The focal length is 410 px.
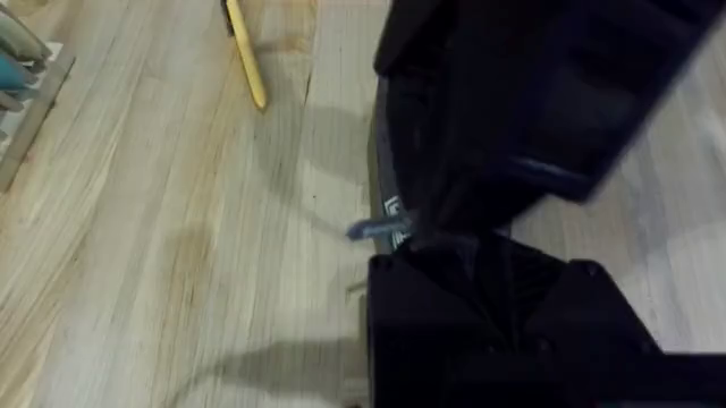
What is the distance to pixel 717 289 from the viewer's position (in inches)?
9.99

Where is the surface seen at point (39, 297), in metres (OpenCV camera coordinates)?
(-0.206, 0.057, 0.265)

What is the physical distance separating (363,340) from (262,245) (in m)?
0.090

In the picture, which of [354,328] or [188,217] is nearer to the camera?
[354,328]

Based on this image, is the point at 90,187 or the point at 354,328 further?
the point at 90,187

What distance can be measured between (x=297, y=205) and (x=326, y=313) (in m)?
0.076

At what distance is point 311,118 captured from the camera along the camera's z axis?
31.0 cm

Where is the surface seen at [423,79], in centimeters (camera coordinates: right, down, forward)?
(2.1, -4.2, 13.6)

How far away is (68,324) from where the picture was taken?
25.8 cm

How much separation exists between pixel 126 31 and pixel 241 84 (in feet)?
0.392

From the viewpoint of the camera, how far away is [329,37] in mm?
339

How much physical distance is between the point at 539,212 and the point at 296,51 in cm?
22.2

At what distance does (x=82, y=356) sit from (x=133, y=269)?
0.058 meters

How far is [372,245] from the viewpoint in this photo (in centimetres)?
27.1

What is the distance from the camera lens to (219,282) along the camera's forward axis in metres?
0.265

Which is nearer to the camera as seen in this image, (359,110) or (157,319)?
(157,319)

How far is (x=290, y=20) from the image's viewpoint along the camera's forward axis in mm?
347

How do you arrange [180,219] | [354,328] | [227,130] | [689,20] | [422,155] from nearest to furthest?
[689,20] → [422,155] → [354,328] → [180,219] → [227,130]

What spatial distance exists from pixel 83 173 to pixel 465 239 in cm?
28.5

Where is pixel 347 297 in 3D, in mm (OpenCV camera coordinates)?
(-8, 56, 259)

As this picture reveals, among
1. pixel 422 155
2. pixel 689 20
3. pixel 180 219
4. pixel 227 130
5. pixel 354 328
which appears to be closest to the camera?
pixel 689 20

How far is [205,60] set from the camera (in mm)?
334

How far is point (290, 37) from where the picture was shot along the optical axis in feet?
1.115
